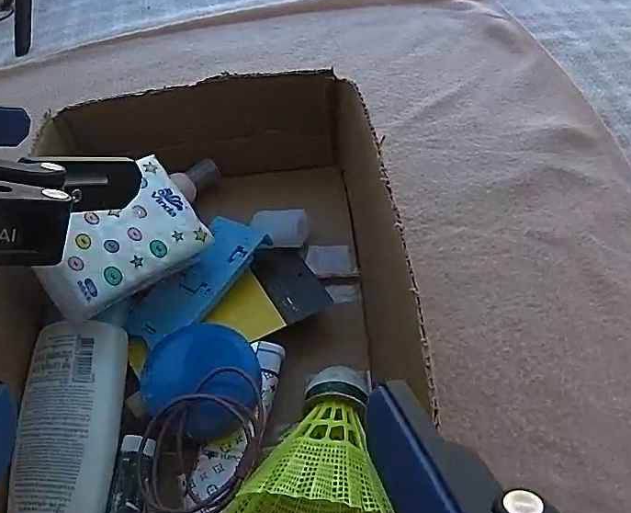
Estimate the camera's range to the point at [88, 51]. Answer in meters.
It's roughly 0.433m from the lens.
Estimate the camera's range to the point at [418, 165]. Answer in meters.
It's roughly 0.334m from the lens.
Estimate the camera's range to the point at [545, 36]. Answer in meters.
It's roughly 0.426m from the lens.
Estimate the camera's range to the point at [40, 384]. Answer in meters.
It's roughly 0.216m from the lens.
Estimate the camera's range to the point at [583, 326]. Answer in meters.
It's roughly 0.266m from the lens.
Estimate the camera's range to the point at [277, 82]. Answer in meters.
It's roughly 0.287m from the lens.
